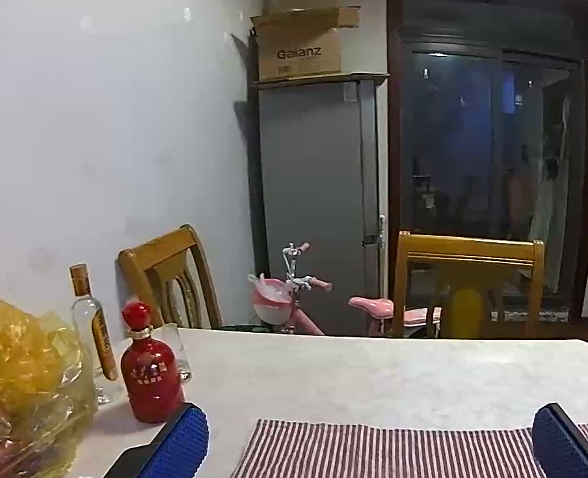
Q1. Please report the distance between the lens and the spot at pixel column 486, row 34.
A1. 233.3 cm

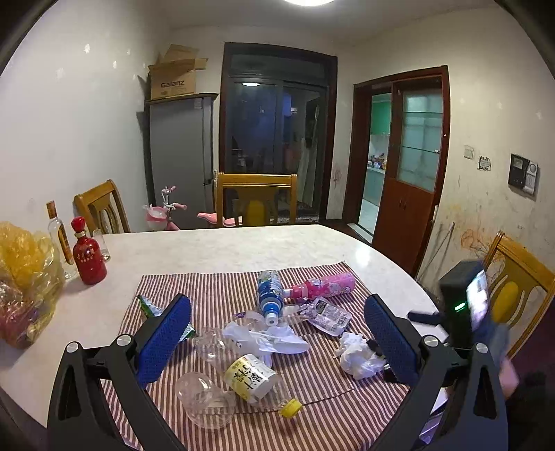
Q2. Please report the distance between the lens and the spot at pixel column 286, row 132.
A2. 269.0 cm

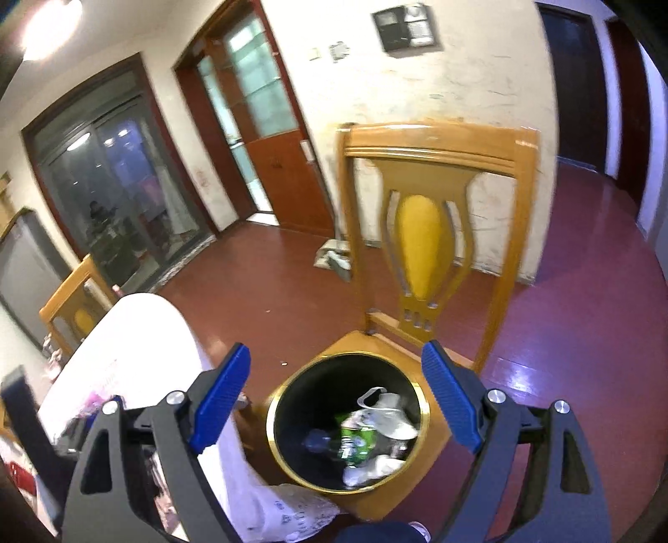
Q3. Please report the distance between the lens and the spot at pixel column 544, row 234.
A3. 92.5 cm

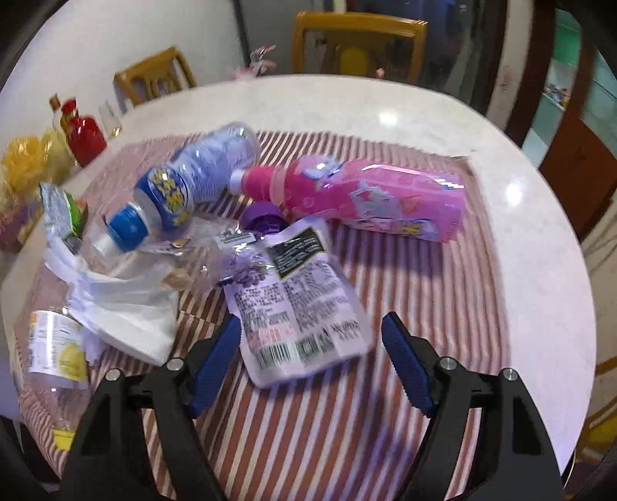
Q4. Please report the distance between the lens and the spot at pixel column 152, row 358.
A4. 10.8 cm

